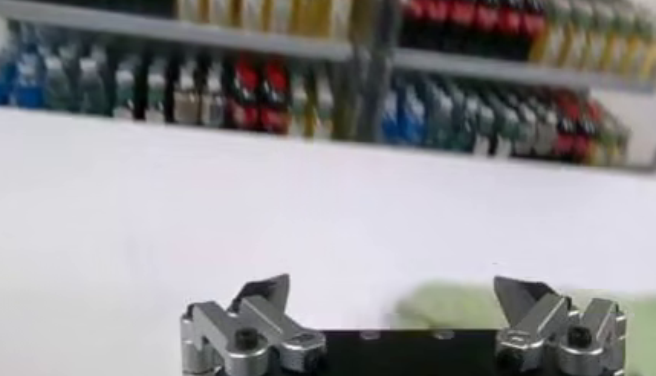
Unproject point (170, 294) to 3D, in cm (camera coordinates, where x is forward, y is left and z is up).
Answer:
(37.7, 11.3, -7.6)

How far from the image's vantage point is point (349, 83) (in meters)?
1.30

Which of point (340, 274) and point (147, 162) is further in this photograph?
point (147, 162)

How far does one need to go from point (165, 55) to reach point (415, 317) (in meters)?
1.23

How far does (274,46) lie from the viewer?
1227 mm

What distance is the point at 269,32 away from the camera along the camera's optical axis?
123.4cm

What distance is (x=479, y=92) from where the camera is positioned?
1.57 m

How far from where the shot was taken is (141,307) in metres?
0.36

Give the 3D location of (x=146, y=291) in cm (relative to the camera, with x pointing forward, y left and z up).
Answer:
(37.6, 13.0, -7.4)

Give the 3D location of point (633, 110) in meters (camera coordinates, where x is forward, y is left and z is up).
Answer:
(2.024, -1.297, 0.325)

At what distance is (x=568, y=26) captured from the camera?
1337mm

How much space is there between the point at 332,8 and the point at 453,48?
1.151ft

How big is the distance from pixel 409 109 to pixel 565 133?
1.641 feet

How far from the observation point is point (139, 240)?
0.42 m

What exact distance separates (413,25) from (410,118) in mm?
253

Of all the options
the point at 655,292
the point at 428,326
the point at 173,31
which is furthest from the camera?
the point at 173,31

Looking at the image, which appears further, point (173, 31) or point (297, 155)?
point (173, 31)

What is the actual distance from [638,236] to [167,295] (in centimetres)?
49.5

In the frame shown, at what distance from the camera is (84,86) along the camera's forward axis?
1234mm

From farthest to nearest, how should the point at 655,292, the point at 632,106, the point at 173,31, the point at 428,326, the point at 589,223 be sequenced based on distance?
the point at 632,106 > the point at 173,31 > the point at 589,223 > the point at 655,292 > the point at 428,326

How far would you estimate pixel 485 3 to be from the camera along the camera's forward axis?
4.185 ft

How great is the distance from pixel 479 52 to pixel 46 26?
116.4 cm

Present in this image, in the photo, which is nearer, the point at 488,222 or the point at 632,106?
the point at 488,222
